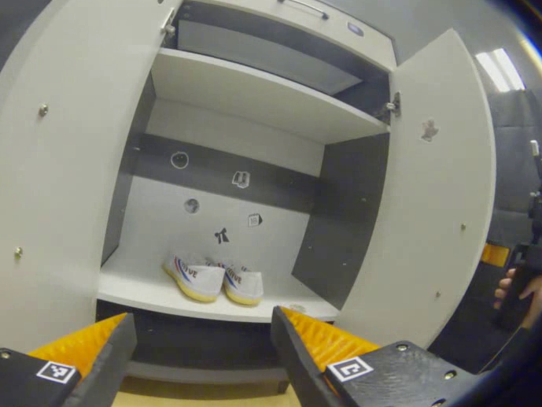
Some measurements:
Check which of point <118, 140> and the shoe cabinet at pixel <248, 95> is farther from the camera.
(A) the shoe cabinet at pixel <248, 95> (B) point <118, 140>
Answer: A
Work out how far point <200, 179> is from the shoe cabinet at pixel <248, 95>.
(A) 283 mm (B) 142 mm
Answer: A
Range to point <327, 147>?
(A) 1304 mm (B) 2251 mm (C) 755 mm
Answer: C
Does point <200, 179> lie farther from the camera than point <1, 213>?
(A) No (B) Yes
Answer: B
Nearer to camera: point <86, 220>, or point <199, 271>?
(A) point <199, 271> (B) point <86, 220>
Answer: B
